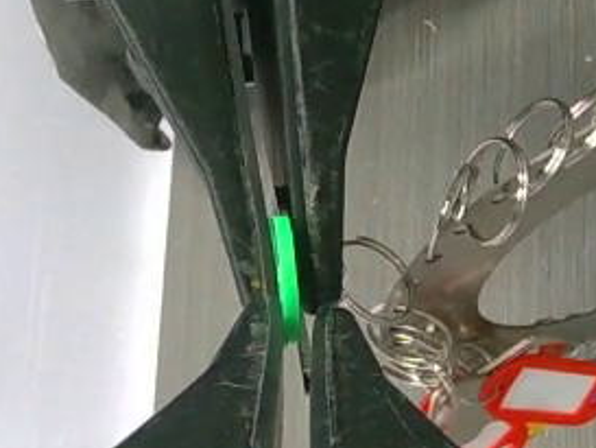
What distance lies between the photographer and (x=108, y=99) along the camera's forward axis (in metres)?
0.584

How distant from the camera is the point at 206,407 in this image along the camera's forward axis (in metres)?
0.095

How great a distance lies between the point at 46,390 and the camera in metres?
0.678

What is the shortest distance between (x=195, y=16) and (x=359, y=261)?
0.355 metres

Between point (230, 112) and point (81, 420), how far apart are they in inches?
23.20

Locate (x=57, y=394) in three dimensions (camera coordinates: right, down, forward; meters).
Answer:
(-0.191, 0.135, 0.682)

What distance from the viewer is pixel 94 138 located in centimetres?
71.9

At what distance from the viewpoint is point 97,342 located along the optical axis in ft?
2.310

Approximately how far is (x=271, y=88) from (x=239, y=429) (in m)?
0.088

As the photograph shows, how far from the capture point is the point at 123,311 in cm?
71.8

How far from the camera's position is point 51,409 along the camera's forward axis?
0.678m

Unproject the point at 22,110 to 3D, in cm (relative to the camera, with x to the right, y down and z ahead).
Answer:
(-22.1, -9.1, 68.7)

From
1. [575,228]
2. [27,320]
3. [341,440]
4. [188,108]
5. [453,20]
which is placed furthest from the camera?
[27,320]

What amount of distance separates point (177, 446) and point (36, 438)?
0.634 meters

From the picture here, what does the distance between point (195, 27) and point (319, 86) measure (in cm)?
2.4

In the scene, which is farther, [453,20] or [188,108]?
[453,20]

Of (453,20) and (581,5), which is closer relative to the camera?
(581,5)

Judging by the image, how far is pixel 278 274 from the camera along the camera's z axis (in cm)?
14.7

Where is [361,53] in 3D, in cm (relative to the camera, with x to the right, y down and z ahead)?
(1.2, -3.1, 15.6)

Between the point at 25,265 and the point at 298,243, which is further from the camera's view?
the point at 25,265

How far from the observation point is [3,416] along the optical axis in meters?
0.657

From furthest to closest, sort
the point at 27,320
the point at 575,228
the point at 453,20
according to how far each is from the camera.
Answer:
the point at 27,320, the point at 453,20, the point at 575,228

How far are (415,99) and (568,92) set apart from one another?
103 millimetres
